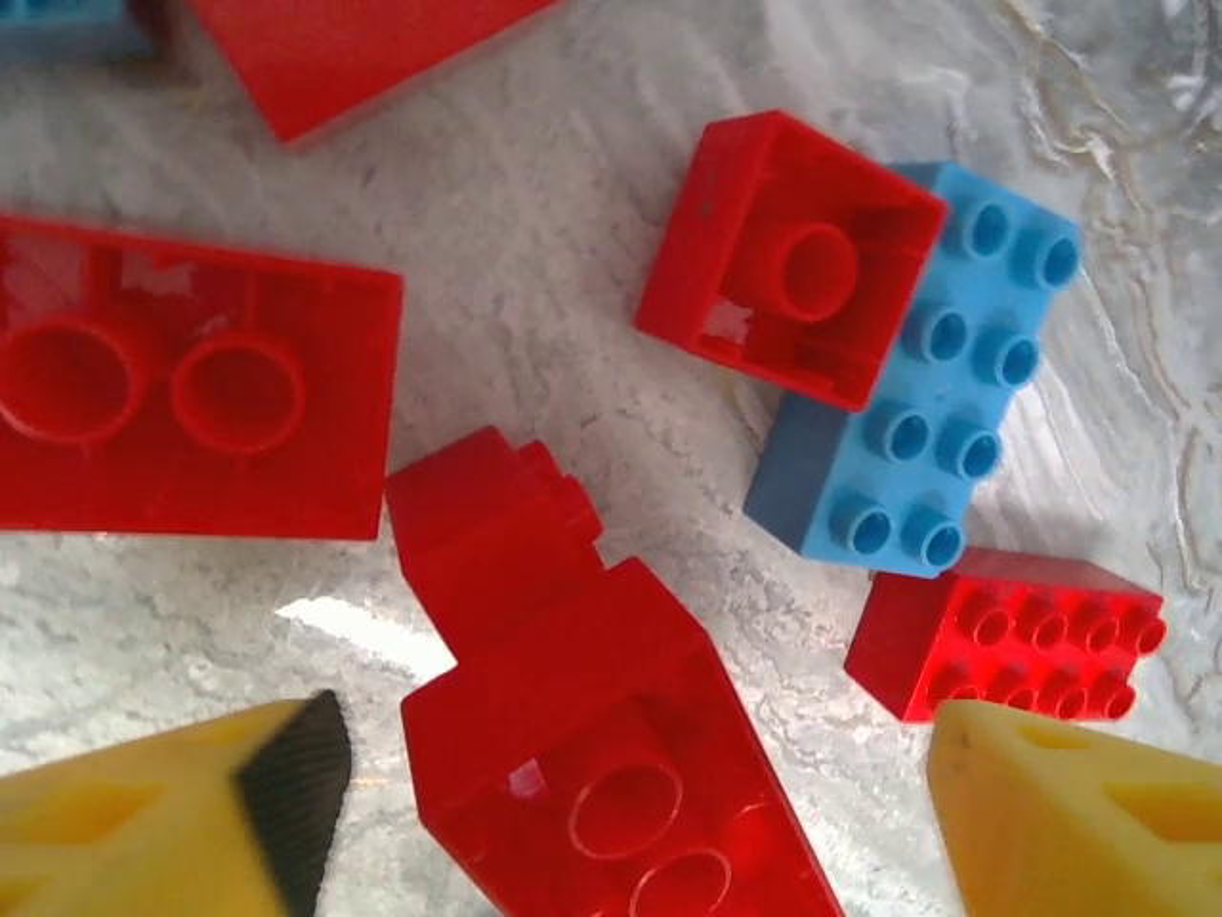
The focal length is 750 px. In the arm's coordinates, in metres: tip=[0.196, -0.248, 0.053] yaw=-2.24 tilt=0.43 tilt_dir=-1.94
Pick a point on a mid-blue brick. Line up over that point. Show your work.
Mid-blue brick: at (867, 488)
Going straight down, the gripper lands at: (630, 741)
Offset right in the image ≈ 0.050 m
Offset up in the image ≈ 0.019 m
Image right, in the arm's axes = (cos(yaw), sin(yaw)) = (cos(-2.24), sin(-2.24)) = (-0.620, -0.784)
Image up, in the arm's axes = (-sin(yaw), cos(yaw)) = (0.784, -0.620)
Move = offset right * image right + offset up * image up = 0.050 * (-0.620, -0.784) + 0.019 * (0.784, -0.620) = (-0.016, -0.051) m
Goal = tip + move = (0.196, -0.248) + (-0.016, -0.051) = (0.180, -0.299) m
Length of the move = sqrt((-0.016)^2 + (-0.051)^2) = 0.053 m
Lined up to begin with (within 0.02 m)? 0.053 >= 0.02, so no
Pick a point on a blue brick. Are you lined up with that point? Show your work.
Blue brick: at (83, 33)
Going straight down, the gripper lands at: (630, 741)
Offset right in the image ≈ -0.047 m
Offset up in the image ≈ 0.079 m
Image right, in the arm's axes = (cos(yaw), sin(yaw)) = (cos(-2.24), sin(-2.24)) = (-0.620, -0.784)
Image up, in the arm's axes = (-sin(yaw), cos(yaw)) = (0.784, -0.620)
Move = offset right * image right + offset up * image up = -0.047 * (-0.620, -0.784) + 0.079 * (0.784, -0.620) = (0.091, -0.012) m
Goal = tip + move = (0.196, -0.248) + (0.091, -0.012) = (0.287, -0.260) m
Length of the move = sqrt(0.091^2 + (-0.012)^2) = 0.092 m
Lined up (within 0.02 m)? 0.092 >= 0.02, so no
